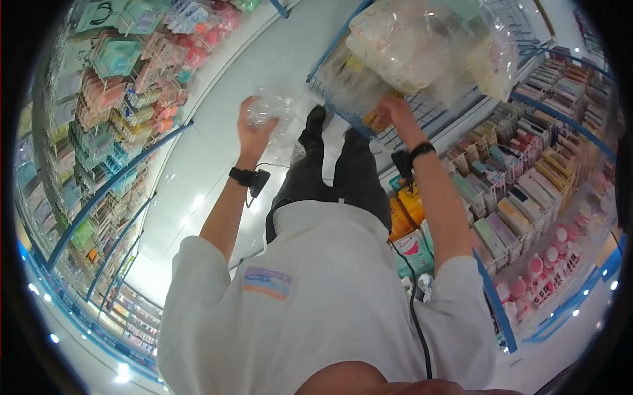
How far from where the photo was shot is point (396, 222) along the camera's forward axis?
1.214 meters

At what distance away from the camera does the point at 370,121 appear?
29.15 inches

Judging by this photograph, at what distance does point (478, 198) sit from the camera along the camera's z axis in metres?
0.859

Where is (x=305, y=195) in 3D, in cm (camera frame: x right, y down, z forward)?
(-5.9, 3.5, 67.0)

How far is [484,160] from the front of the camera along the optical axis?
3.604ft

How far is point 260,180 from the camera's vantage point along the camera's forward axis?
478mm

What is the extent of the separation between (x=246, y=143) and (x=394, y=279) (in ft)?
1.312

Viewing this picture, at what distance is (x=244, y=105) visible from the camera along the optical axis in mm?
398

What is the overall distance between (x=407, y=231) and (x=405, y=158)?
36.47 inches

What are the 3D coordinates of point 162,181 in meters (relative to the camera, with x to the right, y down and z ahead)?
(-1.918, -0.035, 1.862)

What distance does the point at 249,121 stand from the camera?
399 mm

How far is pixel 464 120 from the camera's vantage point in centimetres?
118.7

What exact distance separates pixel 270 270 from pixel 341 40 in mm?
681

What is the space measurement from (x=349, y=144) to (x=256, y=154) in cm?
66.8

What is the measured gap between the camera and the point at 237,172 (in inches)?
17.14

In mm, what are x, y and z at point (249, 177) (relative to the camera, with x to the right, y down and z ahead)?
(-174, -18, 459)
